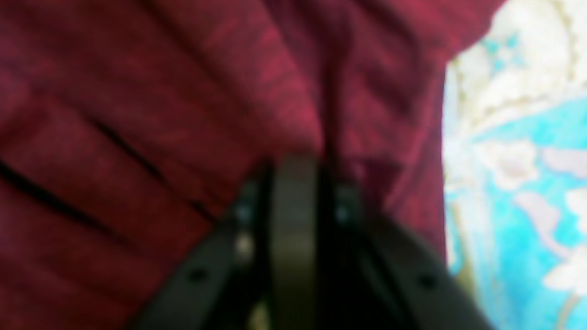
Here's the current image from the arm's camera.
Operator: distance from camera to the surface at (434, 64)? Answer in a sentence.
Robot: The distance from the camera to the surface at (434, 64) comes out to 117 millimetres.
Operator: Is the surface at (390, 272) or is the surface at (265, 82) the farther one from the camera? Answer in a sentence.
Robot: As for the surface at (390, 272) and the surface at (265, 82), the farther away is the surface at (265, 82).
Operator: What distance is there between the surface at (565, 149) and the surface at (265, 82)? Reply in plain English.
Robot: Straight-line distance, the surface at (565, 149) to the surface at (265, 82): 80 millimetres.
Operator: Order the surface at (58, 23) and the surface at (242, 221) by distance to the camera: which is closest? Answer in a sentence.
Robot: Of the surface at (58, 23) and the surface at (242, 221), the one in front from the camera's view is the surface at (242, 221).
Operator: In this image, is the surface at (565, 149) over 56 millimetres away from the camera?
Robot: yes
Operator: Compute the depth of the surface at (304, 145) in camera coordinates. Answer in a sentence.
Robot: The surface at (304, 145) is at a depth of 114 millimetres.
Operator: In three-dimensional space, how far apart are the surface at (58, 23) and the surface at (304, 145)? Answer in a sentence.
Robot: The surface at (58, 23) and the surface at (304, 145) sit about 60 millimetres from each other.
